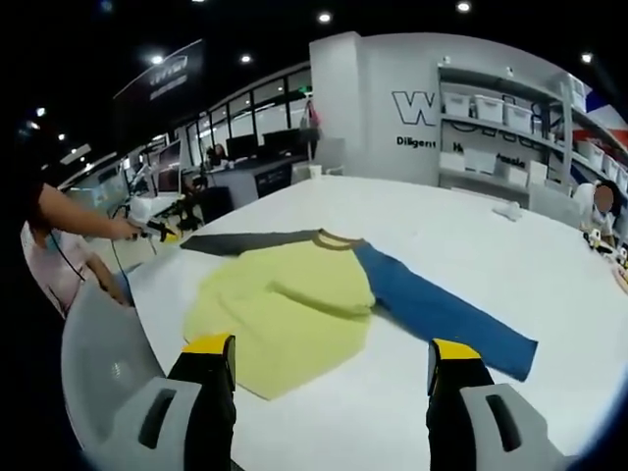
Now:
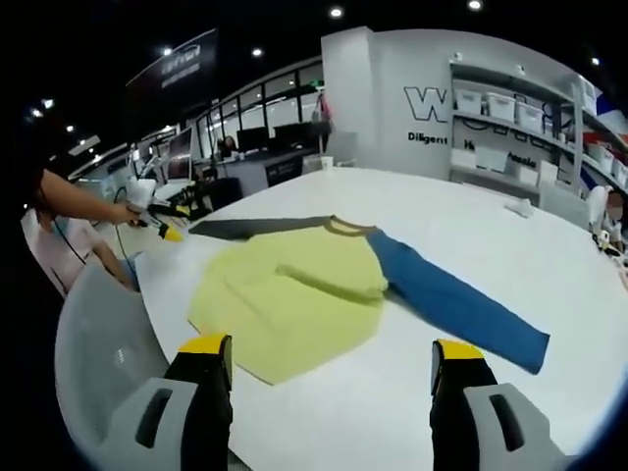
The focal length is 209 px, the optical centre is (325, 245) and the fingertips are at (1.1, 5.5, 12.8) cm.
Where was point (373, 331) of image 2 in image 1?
[360, 345]
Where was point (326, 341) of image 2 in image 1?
[316, 357]
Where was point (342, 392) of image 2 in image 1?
[334, 405]
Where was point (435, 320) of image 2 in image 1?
[421, 332]
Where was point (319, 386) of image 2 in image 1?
[313, 398]
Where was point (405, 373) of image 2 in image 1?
[393, 385]
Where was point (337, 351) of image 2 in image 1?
[327, 366]
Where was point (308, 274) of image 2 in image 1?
[297, 290]
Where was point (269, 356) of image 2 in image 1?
[263, 372]
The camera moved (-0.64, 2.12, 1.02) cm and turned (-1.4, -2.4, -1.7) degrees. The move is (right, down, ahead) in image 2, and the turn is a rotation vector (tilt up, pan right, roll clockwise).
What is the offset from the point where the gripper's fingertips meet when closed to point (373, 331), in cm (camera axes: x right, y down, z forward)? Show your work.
Match in image 1: (360, 345)
Lens distortion: too large to triangulate
Depth ≈ 25.7 cm
Right of the camera ≈ 6.4 cm
Down from the camera ≈ 11.5 cm
Offset = (right, down, depth) - fingertips = (6.4, 11.5, 25.7) - (1.1, 5.5, 12.8) = (5.3, 6.0, 12.9) cm
Would closing now pinch that exact spot? no
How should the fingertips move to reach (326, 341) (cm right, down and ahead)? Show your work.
Match in image 1: (316, 357)
Lens distortion: small
With the camera's turn undone = (316, 357) rotated by (1.4, 2.4, 1.7) degrees = (322, 350)
Disparity in y = 350 - 341 = 9 px, too small to triangulate
Depth ≈ 24.7 cm
Right of the camera ≈ 0.1 cm
Down from the camera ≈ 12.4 cm
Offset = (right, down, depth) - fingertips = (0.1, 12.4, 24.7) - (1.1, 5.5, 12.8) = (-1.0, 6.9, 11.9) cm
Would closing now pinch that exact spot? no
